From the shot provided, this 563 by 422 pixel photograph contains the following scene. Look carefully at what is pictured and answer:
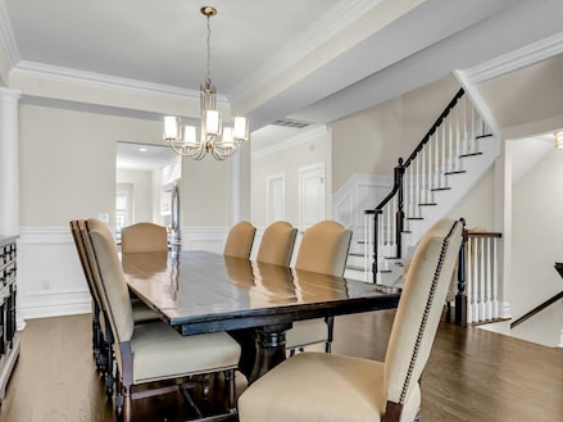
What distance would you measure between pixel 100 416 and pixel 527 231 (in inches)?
203

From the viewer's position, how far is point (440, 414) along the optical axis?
213 centimetres

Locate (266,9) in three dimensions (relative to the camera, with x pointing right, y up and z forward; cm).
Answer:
(-11, 155, 331)

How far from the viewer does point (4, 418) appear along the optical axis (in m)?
2.16

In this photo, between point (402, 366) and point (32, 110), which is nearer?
point (402, 366)

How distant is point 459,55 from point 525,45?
0.54m

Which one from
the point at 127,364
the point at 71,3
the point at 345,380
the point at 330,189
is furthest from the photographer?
the point at 330,189

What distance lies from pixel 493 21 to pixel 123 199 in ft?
31.7

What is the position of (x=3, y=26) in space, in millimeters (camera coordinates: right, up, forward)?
(-2194, 1453, 3463)

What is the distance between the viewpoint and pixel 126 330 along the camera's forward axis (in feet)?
5.60

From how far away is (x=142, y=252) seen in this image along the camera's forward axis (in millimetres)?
3948

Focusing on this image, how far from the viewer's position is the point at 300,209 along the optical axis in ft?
26.2

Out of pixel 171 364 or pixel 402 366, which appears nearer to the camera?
pixel 402 366

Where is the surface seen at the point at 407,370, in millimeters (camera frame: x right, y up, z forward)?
(344, -435, 1116)

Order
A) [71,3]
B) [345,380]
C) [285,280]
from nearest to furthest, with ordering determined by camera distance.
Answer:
[345,380] < [285,280] < [71,3]

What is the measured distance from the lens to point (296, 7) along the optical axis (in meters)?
3.28

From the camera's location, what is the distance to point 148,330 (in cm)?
204

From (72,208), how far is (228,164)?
6.38 ft

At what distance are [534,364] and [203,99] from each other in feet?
10.8

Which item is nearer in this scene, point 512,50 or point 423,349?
point 423,349

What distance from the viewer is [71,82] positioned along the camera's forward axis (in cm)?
454

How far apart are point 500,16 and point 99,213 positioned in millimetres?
4466

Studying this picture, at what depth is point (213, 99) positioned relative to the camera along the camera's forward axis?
3573mm
